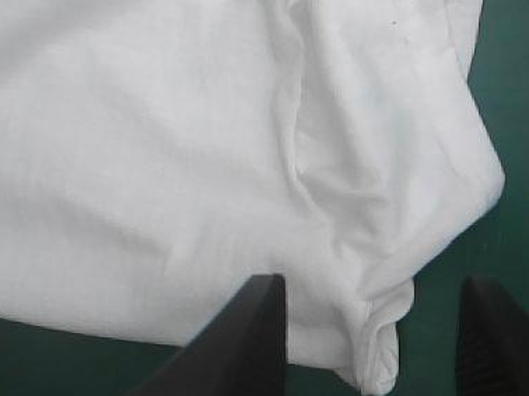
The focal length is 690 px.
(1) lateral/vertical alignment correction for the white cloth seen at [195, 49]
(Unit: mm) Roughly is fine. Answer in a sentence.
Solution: I'd say 74 mm left and 7 mm up.
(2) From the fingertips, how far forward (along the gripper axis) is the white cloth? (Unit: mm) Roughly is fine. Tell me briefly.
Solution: Approximately 186 mm.
